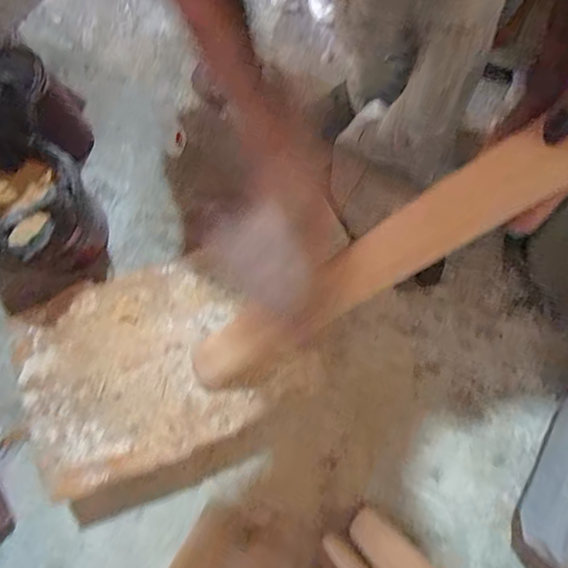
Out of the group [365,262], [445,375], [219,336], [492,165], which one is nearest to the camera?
[492,165]

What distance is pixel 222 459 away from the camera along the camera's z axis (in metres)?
0.491

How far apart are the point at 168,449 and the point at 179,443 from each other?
0.034 ft

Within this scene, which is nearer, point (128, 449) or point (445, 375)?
point (128, 449)

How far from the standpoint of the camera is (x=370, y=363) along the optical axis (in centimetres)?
51.6

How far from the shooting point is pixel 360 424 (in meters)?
0.501

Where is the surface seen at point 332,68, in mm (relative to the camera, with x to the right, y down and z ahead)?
(61, -279, 591)

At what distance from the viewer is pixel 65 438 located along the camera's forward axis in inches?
15.94

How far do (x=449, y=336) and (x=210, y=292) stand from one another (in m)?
0.278

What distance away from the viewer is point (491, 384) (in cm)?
51.6

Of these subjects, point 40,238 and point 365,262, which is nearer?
point 365,262

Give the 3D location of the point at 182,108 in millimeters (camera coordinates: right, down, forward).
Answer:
(-132, -224, 572)

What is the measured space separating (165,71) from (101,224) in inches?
8.73

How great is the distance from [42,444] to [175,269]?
199mm

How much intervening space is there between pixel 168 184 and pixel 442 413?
1.358 ft

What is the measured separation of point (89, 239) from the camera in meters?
0.525

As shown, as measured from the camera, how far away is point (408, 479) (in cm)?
49.2

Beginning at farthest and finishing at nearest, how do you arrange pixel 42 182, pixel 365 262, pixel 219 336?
pixel 42 182 > pixel 219 336 > pixel 365 262

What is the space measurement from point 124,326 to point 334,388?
234mm

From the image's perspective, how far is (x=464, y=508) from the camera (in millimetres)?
491

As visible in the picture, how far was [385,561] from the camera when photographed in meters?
0.434

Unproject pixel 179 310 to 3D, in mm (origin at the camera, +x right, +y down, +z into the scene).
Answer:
(-102, 27, 434)

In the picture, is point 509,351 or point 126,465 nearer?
point 126,465
